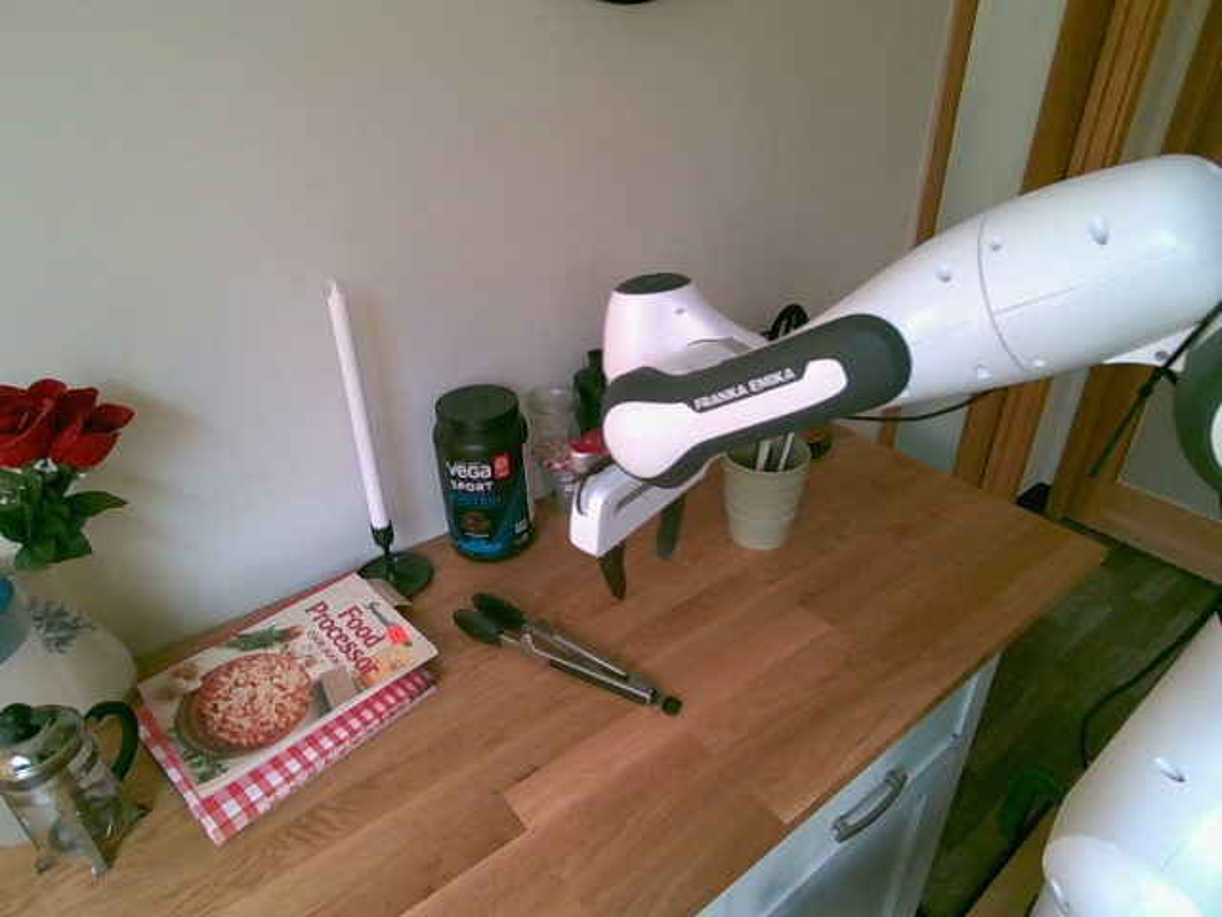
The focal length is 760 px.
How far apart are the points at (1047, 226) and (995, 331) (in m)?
0.061
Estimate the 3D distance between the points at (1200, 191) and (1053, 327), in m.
0.089
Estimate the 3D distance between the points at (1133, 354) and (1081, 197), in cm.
9.4
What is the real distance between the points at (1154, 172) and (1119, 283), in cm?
5.7
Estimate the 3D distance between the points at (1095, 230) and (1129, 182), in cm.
2.8
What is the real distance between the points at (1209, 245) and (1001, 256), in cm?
9.3
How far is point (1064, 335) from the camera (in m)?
0.424
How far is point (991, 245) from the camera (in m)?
0.431
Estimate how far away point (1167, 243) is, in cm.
38.0
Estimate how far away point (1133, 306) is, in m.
0.400
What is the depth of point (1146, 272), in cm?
38.7
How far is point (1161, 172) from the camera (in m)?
0.387
